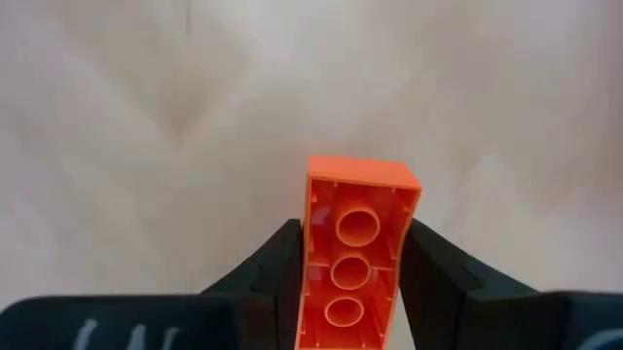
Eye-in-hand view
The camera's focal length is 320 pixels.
the depth at the orange block, in centimeters?
9.4
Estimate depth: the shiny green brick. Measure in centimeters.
not in this picture
How far does the spot at (34, 134) lie from the point of view of this shot, in centimeters?
11.3
